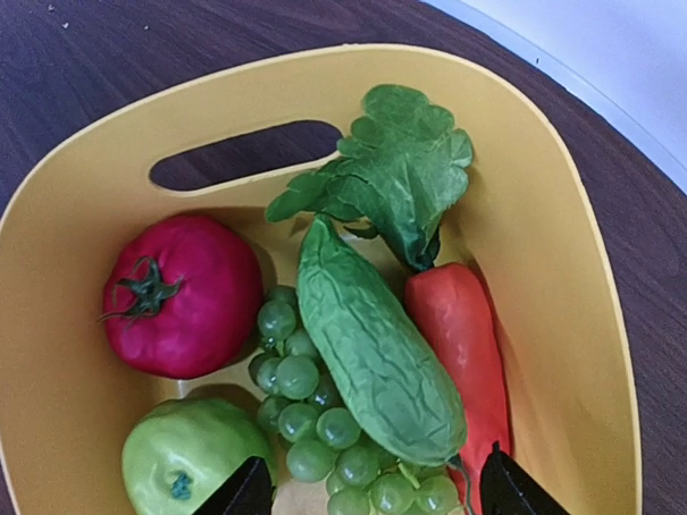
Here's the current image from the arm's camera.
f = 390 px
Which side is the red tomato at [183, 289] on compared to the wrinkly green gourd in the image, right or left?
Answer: left
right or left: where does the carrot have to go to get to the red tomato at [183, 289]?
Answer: left
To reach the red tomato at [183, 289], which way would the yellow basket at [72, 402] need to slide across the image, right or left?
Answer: right
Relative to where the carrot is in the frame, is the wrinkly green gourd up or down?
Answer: down
